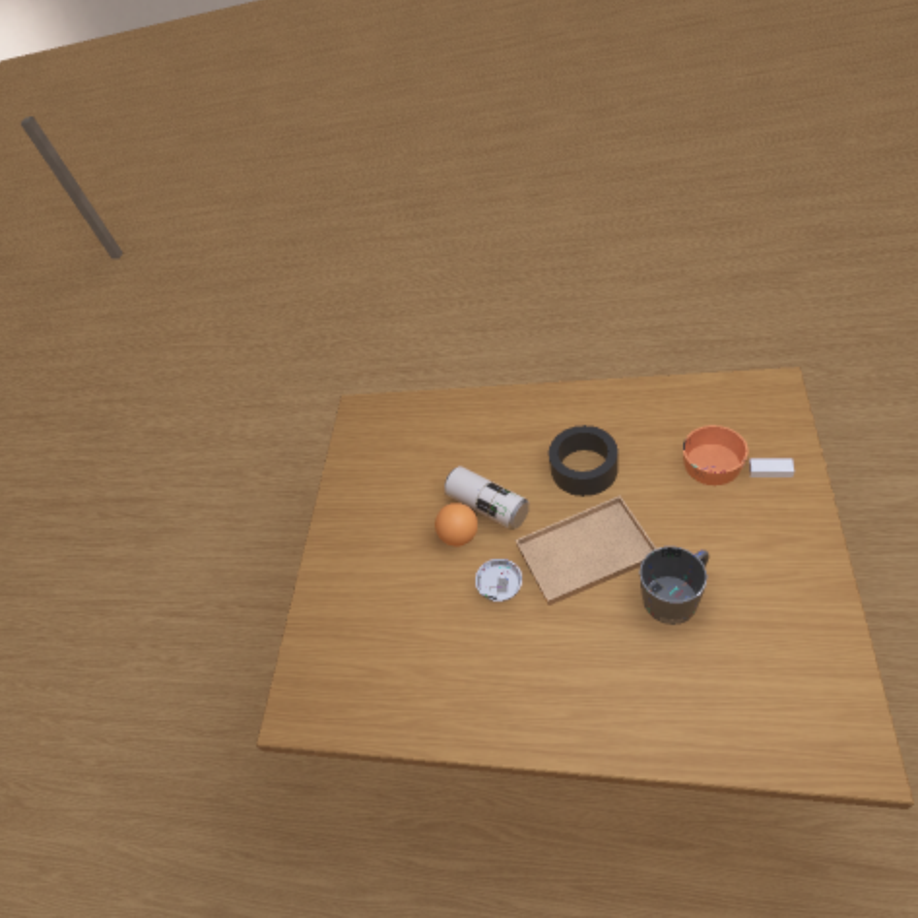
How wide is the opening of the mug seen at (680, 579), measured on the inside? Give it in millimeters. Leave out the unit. 78
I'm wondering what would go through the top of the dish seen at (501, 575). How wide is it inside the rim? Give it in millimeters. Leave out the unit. 66
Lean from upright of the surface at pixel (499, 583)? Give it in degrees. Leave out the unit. 90
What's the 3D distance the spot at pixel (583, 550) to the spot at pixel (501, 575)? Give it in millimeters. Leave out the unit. 127
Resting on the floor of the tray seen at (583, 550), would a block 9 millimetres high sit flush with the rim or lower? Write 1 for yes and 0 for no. 1
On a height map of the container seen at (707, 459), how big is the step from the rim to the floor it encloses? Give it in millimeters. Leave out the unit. 38
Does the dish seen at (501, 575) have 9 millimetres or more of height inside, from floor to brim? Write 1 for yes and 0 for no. 1
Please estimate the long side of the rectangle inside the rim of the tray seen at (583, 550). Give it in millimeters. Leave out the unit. 169
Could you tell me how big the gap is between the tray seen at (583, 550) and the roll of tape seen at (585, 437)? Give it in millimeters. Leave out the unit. 28
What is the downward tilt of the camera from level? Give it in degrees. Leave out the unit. 52
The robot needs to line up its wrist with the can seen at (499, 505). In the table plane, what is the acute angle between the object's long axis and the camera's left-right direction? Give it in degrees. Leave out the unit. 37
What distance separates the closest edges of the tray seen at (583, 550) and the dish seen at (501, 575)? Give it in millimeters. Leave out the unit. 15
